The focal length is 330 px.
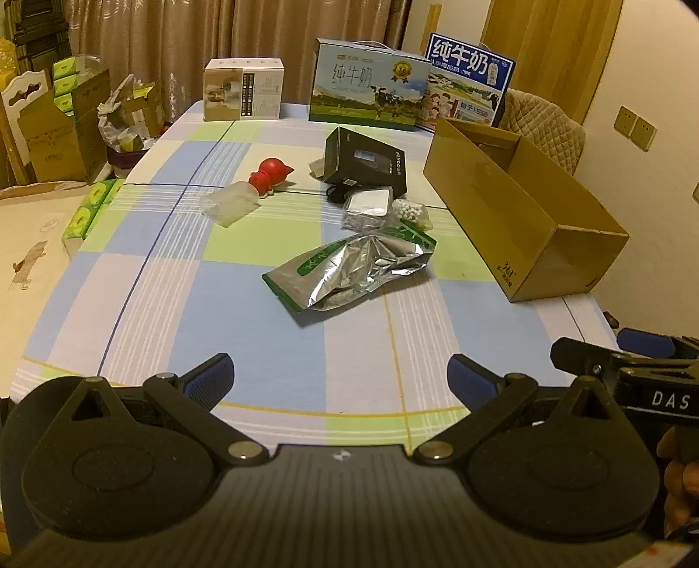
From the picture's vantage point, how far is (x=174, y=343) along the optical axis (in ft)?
0.93

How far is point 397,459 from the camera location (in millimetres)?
57

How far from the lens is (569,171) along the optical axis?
2.956ft

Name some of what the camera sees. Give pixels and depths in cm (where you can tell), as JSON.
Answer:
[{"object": "clear plastic case", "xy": [230, 206]}, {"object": "crumpled silver foil bag", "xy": [350, 271], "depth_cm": 34.7}, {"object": "red toy", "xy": [271, 175], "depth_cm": 46.8}, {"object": "white box", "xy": [243, 90], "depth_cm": 61.6}, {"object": "open brown cardboard box", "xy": [524, 210], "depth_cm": 35.2}, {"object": "black product box", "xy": [365, 162], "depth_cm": 45.6}]

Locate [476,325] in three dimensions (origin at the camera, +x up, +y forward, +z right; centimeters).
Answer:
(-5.6, 36.0, 16.0)

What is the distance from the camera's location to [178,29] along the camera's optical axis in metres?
1.11

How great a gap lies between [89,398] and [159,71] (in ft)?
6.09

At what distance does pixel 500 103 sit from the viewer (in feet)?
2.17

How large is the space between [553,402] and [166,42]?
6.147ft

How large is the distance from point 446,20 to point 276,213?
98.9cm

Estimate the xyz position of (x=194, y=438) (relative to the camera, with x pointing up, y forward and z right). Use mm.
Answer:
(-37, 63, -34)

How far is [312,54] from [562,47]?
117.3cm

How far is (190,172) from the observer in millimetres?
495

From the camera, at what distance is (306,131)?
671 mm

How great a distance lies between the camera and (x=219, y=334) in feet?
0.98

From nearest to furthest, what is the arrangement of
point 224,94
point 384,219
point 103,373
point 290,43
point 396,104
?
point 103,373 → point 384,219 → point 224,94 → point 396,104 → point 290,43

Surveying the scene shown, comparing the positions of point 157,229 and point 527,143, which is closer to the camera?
point 157,229
